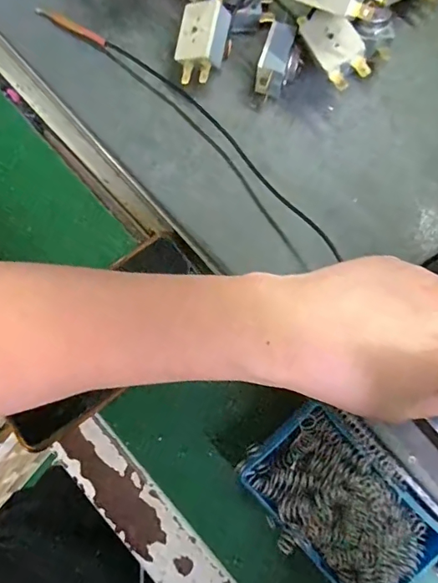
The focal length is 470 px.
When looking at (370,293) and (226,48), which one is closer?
(370,293)

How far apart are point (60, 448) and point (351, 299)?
0.751 ft

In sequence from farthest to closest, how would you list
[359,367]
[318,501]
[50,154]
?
1. [50,154]
2. [318,501]
3. [359,367]

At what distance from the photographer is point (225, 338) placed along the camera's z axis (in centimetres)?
20.3

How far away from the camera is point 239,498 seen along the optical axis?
12.41 inches

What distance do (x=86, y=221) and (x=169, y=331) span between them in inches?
7.19

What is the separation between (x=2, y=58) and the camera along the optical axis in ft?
1.240

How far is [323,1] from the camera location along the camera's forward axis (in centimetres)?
26.9

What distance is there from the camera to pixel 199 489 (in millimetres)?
316

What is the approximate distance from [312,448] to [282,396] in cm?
4.4

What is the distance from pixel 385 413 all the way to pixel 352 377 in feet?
0.105

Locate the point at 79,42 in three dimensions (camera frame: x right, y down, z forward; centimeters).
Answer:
(-10.1, -18.2, 33.9)

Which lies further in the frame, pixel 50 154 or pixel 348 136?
pixel 50 154

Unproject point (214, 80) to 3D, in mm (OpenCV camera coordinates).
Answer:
(-3, -150, 331)

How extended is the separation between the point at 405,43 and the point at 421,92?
0.039 metres

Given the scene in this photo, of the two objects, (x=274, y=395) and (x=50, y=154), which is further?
(x=50, y=154)

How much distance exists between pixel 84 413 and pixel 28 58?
10.81 inches

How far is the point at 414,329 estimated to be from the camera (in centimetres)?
20.1

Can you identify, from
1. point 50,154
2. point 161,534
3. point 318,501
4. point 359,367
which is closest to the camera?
point 359,367

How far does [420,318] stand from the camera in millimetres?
203

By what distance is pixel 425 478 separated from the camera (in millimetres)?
282

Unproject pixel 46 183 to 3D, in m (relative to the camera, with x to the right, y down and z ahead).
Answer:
(-0.132, -0.083, 0.357)

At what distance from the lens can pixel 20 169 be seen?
361 millimetres
